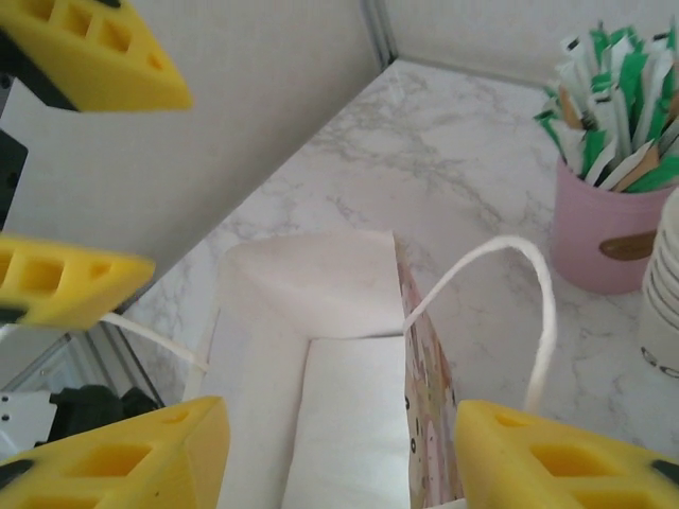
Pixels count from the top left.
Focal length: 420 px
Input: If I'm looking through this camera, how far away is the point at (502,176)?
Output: roughly 22.3 in
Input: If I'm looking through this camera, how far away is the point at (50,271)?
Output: roughly 5.1 in
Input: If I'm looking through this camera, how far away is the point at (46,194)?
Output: roughly 23.0 in
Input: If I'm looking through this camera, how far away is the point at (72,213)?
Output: roughly 24.4 in
